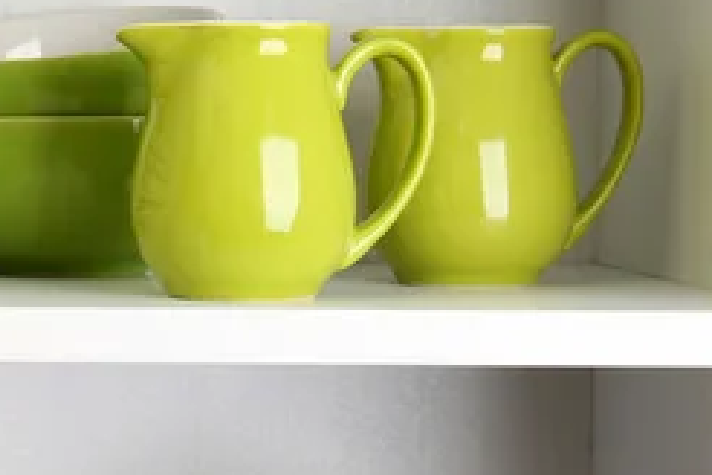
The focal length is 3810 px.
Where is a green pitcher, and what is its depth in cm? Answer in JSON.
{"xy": [256, 157], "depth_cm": 149.4}
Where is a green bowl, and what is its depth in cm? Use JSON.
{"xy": [36, 65], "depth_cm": 162.0}
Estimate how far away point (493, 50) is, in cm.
160.6
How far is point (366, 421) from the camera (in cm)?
176.6
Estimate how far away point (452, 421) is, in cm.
176.6
